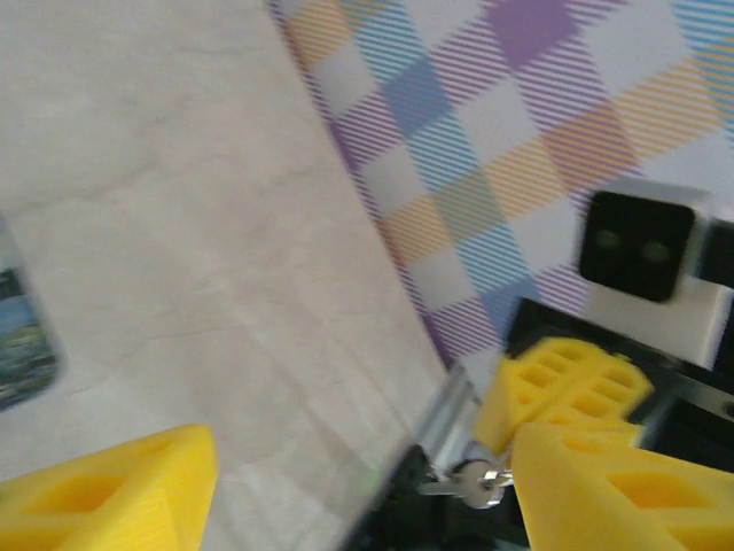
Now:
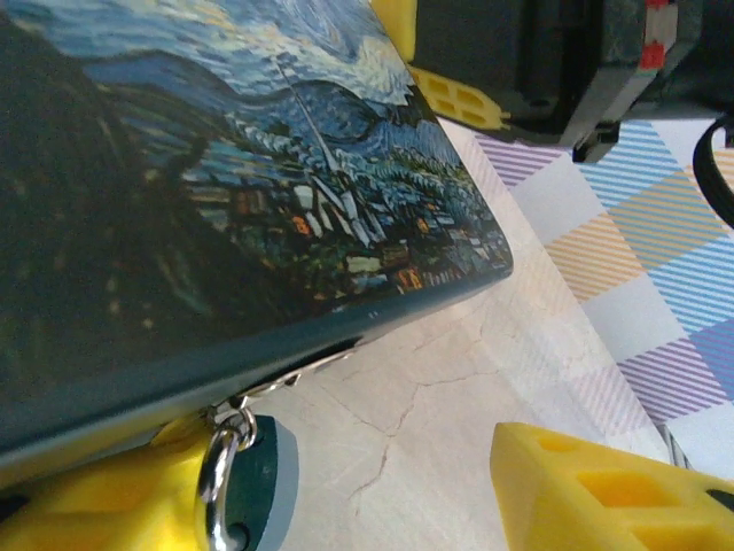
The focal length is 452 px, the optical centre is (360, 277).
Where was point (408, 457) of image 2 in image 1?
[124, 377]
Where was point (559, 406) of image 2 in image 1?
[305, 348]
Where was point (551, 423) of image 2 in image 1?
[287, 359]
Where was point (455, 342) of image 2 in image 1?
[201, 310]
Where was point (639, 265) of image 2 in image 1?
[449, 238]
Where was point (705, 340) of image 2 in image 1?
[488, 299]
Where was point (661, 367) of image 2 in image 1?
[459, 317]
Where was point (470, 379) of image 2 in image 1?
[205, 333]
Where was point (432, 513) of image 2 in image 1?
[133, 405]
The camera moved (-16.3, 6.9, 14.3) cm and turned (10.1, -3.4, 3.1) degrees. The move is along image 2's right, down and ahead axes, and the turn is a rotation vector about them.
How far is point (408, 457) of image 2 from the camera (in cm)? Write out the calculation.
Match in image 1: (124, 377)
Lens distortion: small
Without the rotation = (124, 377) rotated by (-10.1, 3.4, -3.1) degrees = (153, 473)
Shift in x = 153 − 408 = -255 px
Pixels from centre = 153 − 360 = -207 px
Depth = (focal length × move right − pixels from centre × move ahead) / shift = (452 × (-16.3) − (-207) × 14.3) / (-255) = (-7367.6 − (-2960.1)) / (-255) = -4407.5 / (-255) = 17.3 cm
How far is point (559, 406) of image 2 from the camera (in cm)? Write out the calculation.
Match in image 1: (305, 348)
Lens distortion: small
Without the rotation = (305, 348) rotated by (-10.1, 3.4, -3.1) degrees = (337, 435)
Shift in x = 337 − 559 = -222 px
Pixels from centre = 337 − 360 = -23 px
Depth = (focal length × move right − pixels from centre × move ahead) / shift = (452 × (-16.3) − (-23) × 14.3) / (-222) = (-7367.6 − (-328.9)) / (-222) = -7038.7 / (-222) = 31.7 cm
